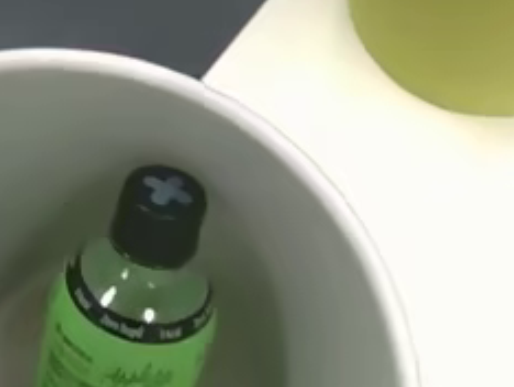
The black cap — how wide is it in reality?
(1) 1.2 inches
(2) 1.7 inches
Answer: (1) 1.2 inches
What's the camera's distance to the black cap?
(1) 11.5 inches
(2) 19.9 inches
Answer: (1) 11.5 inches
